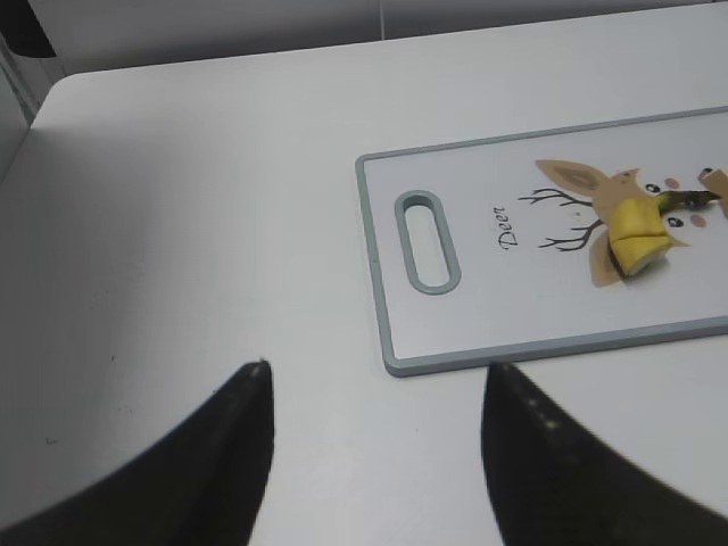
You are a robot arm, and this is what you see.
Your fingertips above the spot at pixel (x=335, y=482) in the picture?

yes

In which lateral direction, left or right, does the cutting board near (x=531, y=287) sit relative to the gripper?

right

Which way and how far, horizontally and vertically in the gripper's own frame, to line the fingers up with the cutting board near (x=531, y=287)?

right 11.7 cm / down 9.5 cm

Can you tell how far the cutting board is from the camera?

roughly 41.3 cm

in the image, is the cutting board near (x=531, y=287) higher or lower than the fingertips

higher

